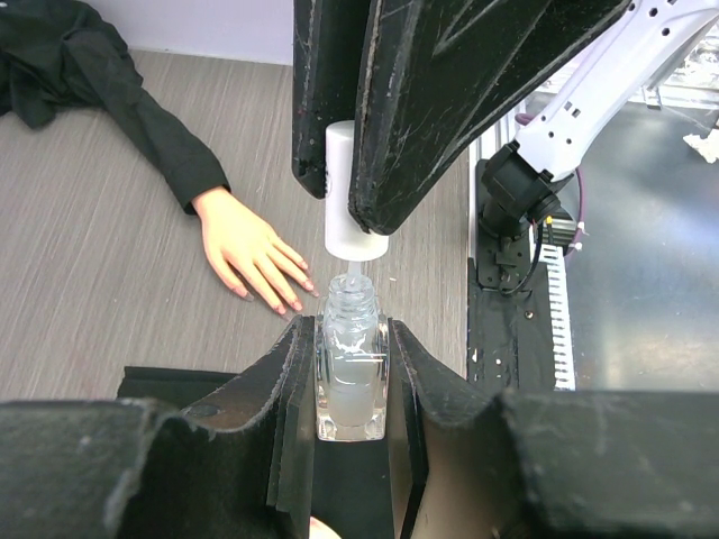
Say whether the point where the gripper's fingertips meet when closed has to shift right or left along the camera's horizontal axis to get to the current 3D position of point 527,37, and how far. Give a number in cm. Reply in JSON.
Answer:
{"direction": "right", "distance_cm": 4.1}

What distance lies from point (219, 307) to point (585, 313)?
0.459 metres

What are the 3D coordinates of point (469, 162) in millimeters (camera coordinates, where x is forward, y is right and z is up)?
(646, 159, 161)

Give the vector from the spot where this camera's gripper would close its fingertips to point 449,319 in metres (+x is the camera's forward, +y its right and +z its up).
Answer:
(0.398, 0.114, -0.041)

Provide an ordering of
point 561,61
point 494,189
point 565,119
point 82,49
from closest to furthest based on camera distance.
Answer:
point 561,61
point 565,119
point 494,189
point 82,49

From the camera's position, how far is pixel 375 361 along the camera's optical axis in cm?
11.7

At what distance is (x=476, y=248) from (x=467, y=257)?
1.6 centimetres

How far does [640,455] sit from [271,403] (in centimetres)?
5.8

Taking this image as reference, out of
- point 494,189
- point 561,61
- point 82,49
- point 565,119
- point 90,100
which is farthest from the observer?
point 90,100

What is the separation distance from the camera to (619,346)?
54.0cm

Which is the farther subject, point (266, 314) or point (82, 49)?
point (82, 49)

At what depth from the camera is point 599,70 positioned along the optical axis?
38.4 centimetres

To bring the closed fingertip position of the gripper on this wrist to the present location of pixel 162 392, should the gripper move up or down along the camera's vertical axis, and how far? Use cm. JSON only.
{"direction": "down", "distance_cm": 11.6}

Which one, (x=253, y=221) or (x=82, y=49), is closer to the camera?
(x=253, y=221)

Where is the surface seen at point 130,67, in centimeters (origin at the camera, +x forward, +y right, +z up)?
(65.5, -34.5, 30.6)

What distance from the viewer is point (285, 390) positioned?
0.085 meters

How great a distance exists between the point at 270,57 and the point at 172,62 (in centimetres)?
15.6

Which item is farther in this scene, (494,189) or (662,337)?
(662,337)

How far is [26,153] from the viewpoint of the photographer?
62.0 centimetres

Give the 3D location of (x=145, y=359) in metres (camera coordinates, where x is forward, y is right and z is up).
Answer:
(0.511, -0.251, -0.103)

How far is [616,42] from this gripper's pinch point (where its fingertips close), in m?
0.375

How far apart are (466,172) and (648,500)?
0.644 metres

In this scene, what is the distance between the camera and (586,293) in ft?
1.860

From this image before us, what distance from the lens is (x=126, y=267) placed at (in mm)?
557

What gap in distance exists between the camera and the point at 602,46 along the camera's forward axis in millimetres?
379

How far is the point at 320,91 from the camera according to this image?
0.319 feet

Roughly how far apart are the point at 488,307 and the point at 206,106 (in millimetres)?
507
